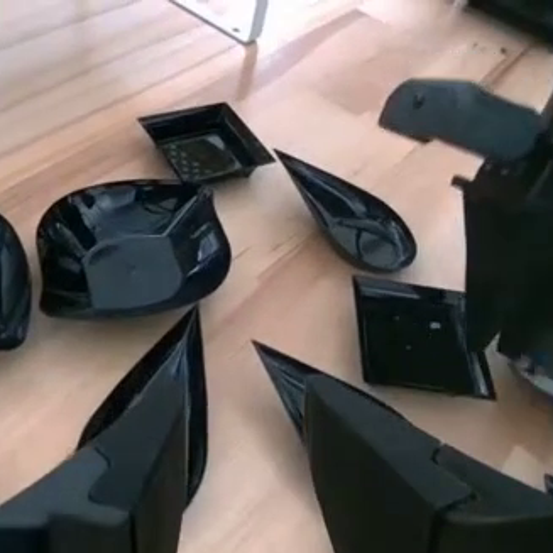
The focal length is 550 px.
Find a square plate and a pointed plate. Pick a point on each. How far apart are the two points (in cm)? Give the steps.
Square plate: at (420, 355), depth ≈ 26.1 cm
Pointed plate: at (362, 227), depth ≈ 30.9 cm
Offset across the image ≈ 7.0 cm
Depth offset = 30.9 − 26.1 = 4.8 cm
Distance = √(offset across the image² + depth offset²) = √(7.0² + 4.8²) = 8.5 cm
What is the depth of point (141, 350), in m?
0.26
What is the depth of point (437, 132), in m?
0.20
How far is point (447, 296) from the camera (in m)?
0.28
